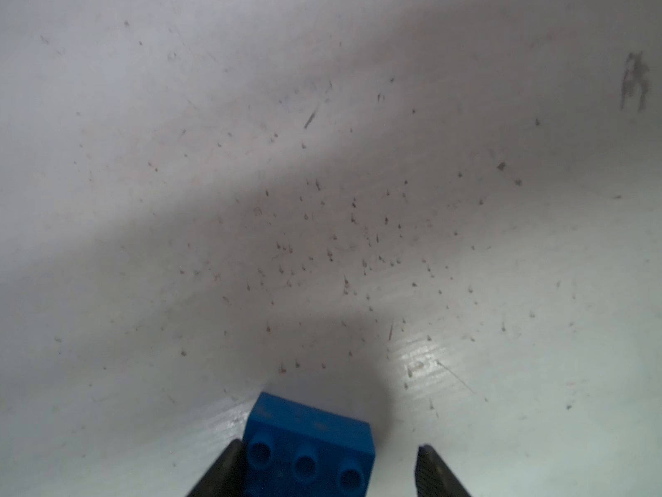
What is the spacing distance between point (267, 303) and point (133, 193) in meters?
0.07

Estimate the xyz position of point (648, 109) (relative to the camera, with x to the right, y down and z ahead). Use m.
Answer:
(0.145, -0.059, 0.125)

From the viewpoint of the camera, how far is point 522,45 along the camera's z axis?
126mm

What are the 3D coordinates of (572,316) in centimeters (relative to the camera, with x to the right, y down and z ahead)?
(10.4, 2.7, 11.9)

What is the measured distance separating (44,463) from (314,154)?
165 millimetres

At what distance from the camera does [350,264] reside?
0.398ft

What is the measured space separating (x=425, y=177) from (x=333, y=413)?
0.10 meters

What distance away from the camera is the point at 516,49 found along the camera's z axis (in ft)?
0.41

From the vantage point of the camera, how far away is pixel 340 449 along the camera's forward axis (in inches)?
3.73

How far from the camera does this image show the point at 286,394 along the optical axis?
0.12 metres

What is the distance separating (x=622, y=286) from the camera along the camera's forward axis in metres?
0.12

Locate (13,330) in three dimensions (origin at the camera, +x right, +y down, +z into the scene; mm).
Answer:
(-134, 32, 119)

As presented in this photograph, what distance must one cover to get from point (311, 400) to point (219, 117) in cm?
12.2

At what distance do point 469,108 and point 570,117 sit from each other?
4.6cm

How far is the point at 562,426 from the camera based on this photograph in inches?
4.61

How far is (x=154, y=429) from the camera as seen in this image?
11.8 cm

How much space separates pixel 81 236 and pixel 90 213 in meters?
0.01

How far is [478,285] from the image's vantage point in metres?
0.12
